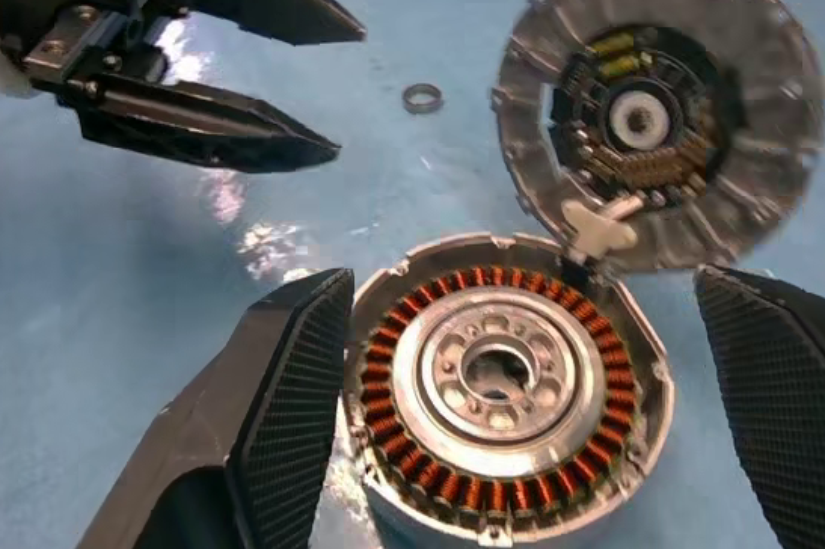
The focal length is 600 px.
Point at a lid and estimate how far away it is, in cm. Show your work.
Position in the image: (656, 95)
Edges: (507, 166), (815, 55)
Span in pixels = sqrt((815 - 507)^2 + (166 - 55)^2) = 327 px
Physical span ≈ 9.2 cm
Distance from the camera = focal length * physical span / span in pixels = 600 * 9.2 / 327 = 16.9 cm
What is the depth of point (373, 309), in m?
0.186
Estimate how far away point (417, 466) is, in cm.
15.3
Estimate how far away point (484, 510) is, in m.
0.145
